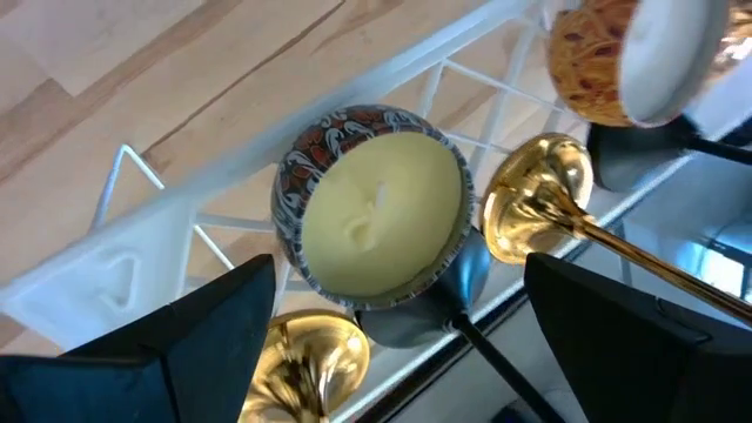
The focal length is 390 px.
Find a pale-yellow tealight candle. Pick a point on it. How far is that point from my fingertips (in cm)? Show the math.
Where the fingertips would meet: pixel (410, 276), depth ≈ 10.9 cm
Pale-yellow tealight candle: pixel (382, 209), depth ≈ 11.8 cm
Ahead = object depth - fingertip depth = 11.8 - 10.9 = 0.9 cm
Right of the fingertips ≈ -0.8 cm
Down from the fingertips ≈ -1.9 cm
Distance = √(ahead² + right² + down²) = √(0.9² + (-0.8)² + (-1.9)²) = 2.2 cm
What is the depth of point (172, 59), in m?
0.227
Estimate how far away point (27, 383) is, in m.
0.036
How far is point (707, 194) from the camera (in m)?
2.412
